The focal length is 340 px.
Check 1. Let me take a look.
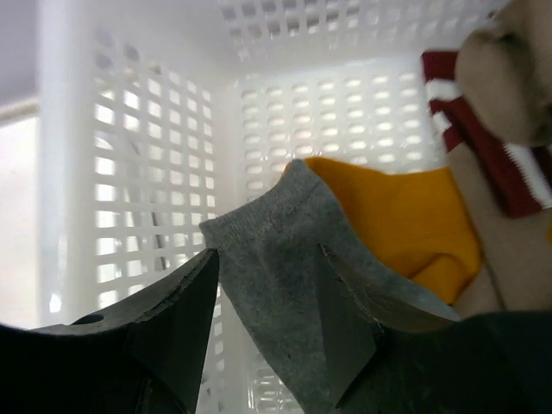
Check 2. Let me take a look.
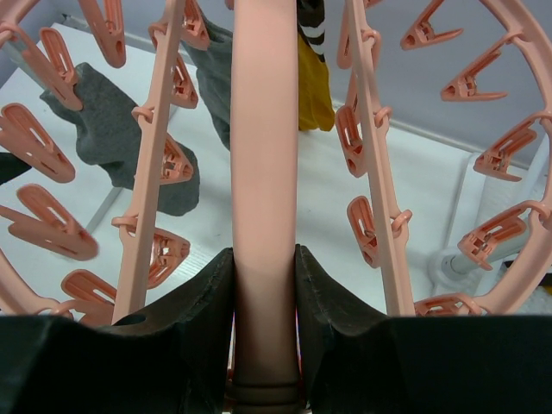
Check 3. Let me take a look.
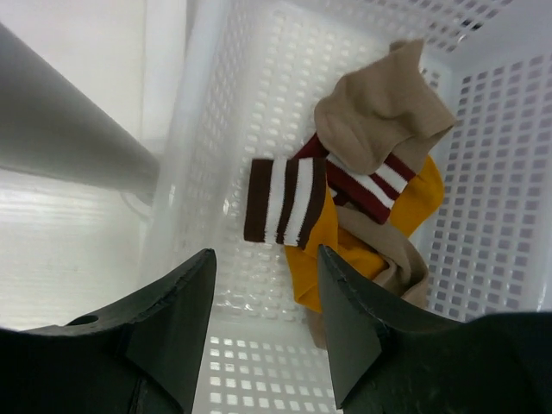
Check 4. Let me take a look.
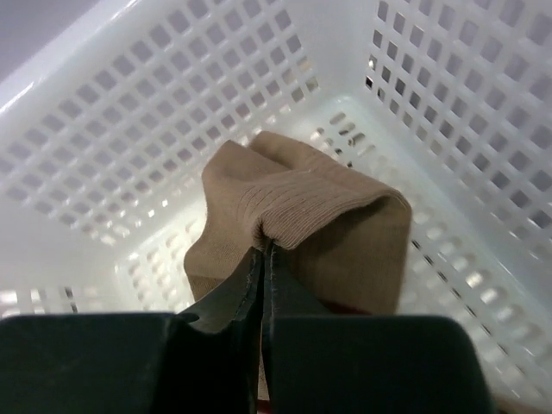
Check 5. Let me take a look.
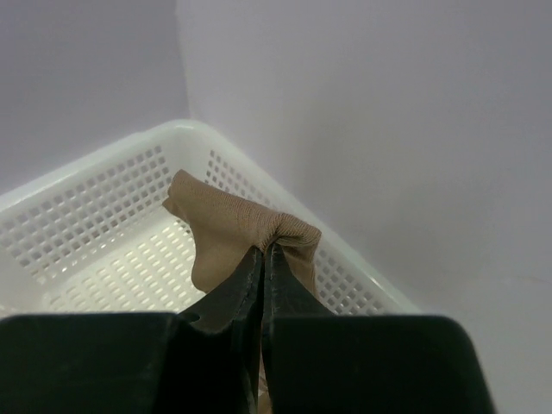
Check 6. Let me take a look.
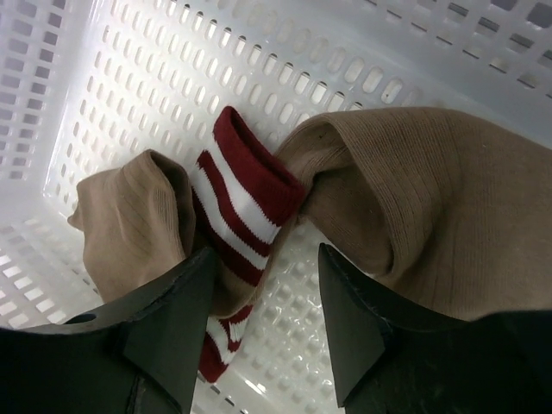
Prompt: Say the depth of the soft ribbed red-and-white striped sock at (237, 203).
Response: 0.158m

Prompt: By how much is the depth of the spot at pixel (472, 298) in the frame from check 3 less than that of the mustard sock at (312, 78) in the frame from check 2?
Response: 0.102m

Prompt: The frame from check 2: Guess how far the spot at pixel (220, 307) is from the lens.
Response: 0.095m

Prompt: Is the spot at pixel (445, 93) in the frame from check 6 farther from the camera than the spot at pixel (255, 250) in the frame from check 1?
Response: no

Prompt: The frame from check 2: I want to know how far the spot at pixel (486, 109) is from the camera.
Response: 0.490m

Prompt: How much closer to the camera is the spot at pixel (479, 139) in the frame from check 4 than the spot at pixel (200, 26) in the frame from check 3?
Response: 0.031m

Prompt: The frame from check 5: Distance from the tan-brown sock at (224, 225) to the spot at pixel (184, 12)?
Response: 0.198m

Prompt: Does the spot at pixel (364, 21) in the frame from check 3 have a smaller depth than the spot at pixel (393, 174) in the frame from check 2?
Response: yes

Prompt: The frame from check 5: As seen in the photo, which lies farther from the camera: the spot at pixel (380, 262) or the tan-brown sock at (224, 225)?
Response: the spot at pixel (380, 262)

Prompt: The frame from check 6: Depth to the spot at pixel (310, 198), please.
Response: 0.146m

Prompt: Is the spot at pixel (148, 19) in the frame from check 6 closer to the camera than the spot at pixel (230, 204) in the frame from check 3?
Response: yes

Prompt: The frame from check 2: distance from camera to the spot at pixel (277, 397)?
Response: 0.118m

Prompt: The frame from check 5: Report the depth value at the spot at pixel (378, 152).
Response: 0.200m

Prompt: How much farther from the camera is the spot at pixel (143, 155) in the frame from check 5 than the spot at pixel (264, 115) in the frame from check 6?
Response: 0.170m

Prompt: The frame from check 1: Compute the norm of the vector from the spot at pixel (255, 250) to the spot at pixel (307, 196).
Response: 0.037m

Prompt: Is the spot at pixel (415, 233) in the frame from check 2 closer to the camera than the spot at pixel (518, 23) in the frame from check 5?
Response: no

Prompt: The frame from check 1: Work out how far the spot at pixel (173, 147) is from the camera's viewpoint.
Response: 0.173m

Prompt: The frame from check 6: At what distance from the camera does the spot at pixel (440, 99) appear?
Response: 0.140m

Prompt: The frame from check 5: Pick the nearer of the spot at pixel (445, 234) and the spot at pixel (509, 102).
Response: the spot at pixel (509, 102)

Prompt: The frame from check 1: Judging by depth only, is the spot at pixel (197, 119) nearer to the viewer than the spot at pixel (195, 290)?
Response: no

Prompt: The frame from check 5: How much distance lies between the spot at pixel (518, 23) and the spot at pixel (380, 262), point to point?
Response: 0.175m

